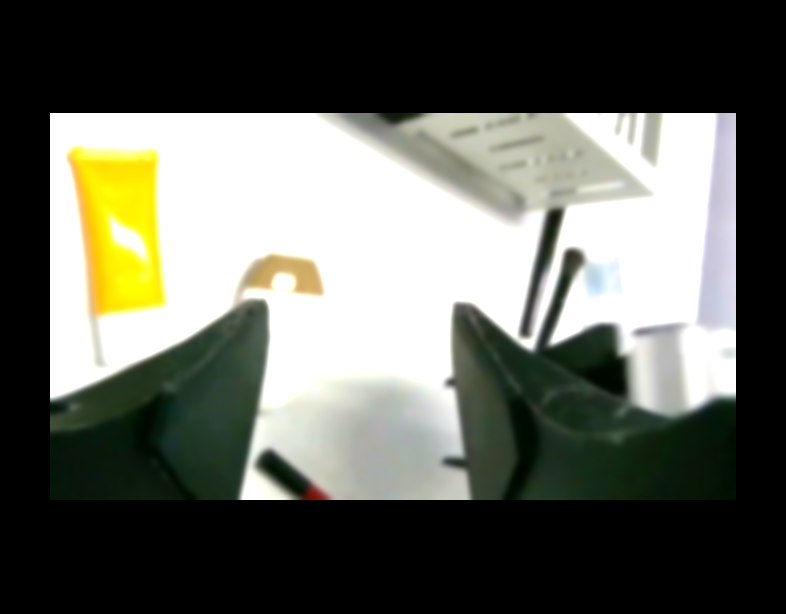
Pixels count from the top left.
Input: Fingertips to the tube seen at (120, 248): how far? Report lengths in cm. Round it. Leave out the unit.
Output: 19
